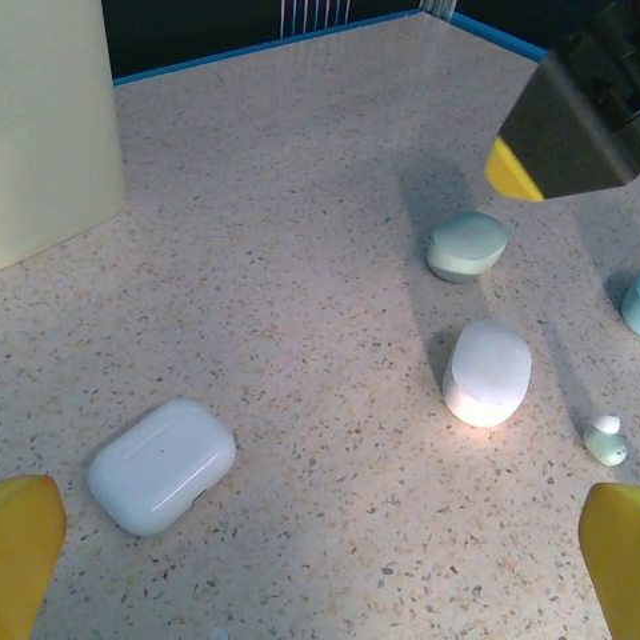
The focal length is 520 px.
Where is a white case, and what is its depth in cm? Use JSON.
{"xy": [160, 464], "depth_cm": 22.0}
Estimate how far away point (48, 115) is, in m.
0.27
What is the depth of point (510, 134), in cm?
22.0
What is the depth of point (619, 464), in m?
0.27
